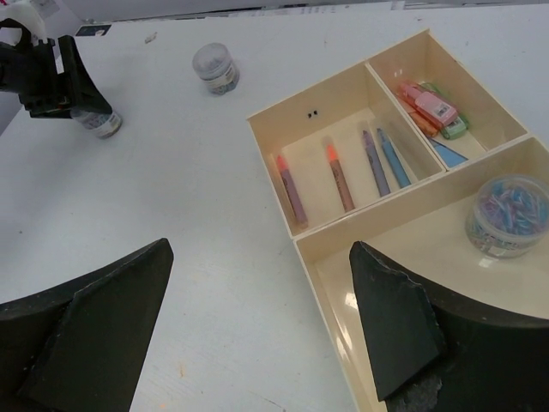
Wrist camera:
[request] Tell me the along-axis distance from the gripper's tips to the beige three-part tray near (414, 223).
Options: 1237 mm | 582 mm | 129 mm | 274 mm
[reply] 129 mm
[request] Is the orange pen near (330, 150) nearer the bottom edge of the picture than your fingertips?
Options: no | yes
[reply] no
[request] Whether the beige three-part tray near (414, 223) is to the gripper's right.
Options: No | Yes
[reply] Yes
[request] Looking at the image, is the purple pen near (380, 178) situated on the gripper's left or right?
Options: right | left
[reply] right
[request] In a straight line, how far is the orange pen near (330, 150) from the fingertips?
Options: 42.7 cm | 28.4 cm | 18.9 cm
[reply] 28.4 cm
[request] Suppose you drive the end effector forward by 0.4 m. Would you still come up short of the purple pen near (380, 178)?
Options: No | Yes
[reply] No
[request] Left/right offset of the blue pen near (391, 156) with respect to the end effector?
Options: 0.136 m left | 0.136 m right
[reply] 0.136 m right
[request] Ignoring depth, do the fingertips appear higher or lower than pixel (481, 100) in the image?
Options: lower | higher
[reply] lower
